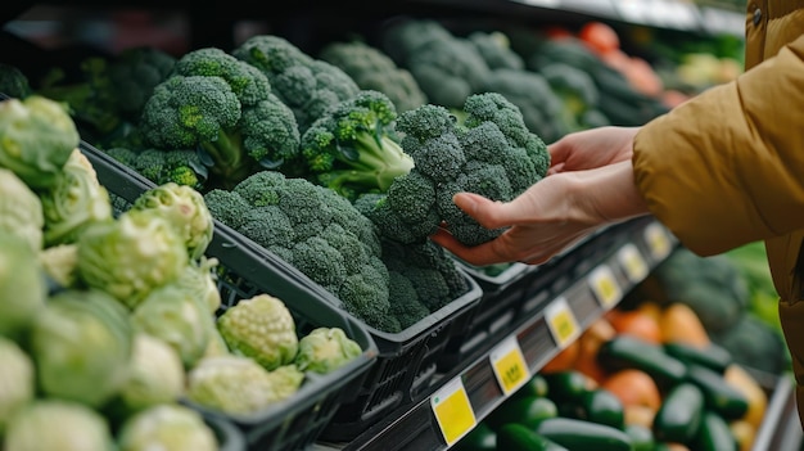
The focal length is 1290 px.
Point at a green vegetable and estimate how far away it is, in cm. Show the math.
Location: (311, 237)
Endpoints: (216, 189), (389, 305)
Size in the image = √((389 − 216)² + (305 − 189)²) = 208 px
Actual size ≈ 19.5 cm
Depth = focal length × actual size / size in the image = 1290 × 19.5 / 208 = 120.9 cm
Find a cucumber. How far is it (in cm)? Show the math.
Location: (641, 360)
Endpoints: (600, 347), (686, 373)
Size in the image = √((686 − 600)² + (373 − 347)²) = 90 px
Actual size ≈ 13.4 cm
Depth = focal length × actual size / size in the image = 1290 × 13.4 / 90 = 192.1 cm
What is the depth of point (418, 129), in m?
1.24
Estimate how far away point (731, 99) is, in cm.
111.1
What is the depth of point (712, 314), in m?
2.35
